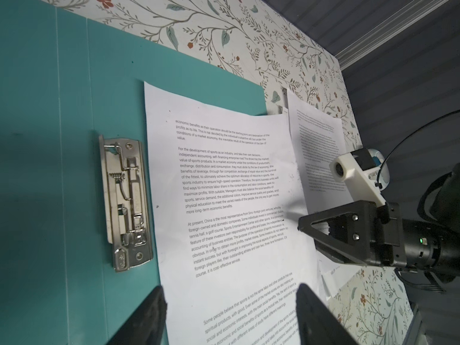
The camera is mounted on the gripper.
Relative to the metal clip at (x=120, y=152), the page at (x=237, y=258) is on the right in the image.
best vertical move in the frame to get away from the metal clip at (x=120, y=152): down
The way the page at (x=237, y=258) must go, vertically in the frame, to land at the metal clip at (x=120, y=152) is up.
